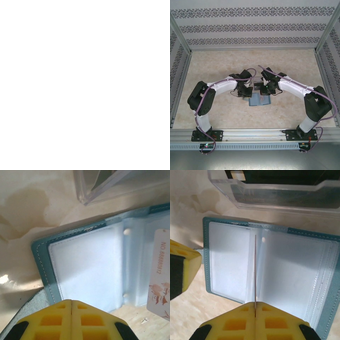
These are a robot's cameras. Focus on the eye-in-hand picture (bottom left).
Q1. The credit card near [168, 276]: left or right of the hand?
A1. right

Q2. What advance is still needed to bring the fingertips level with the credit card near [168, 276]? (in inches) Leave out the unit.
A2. 0.4

